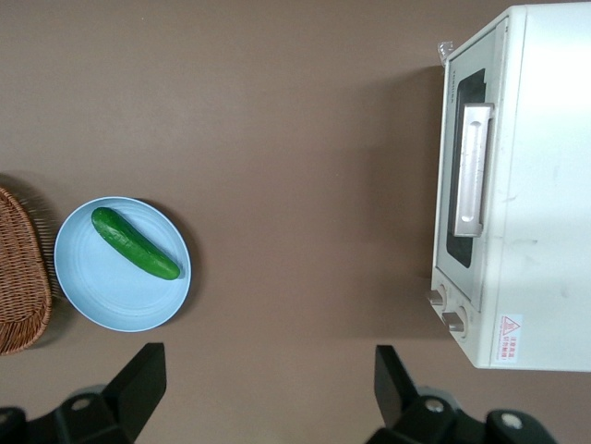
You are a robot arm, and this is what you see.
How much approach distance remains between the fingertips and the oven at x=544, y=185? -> 19.0 cm
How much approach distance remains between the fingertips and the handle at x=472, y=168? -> 21.0 cm
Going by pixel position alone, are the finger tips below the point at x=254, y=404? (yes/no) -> no
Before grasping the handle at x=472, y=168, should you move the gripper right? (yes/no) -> yes
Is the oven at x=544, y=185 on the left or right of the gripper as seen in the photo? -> right
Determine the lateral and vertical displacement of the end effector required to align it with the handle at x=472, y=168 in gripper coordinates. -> right 18.0 cm and up 8.1 cm
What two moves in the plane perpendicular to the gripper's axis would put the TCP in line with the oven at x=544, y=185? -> right 24.0 cm and up 6.5 cm
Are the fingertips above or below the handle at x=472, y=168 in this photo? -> below
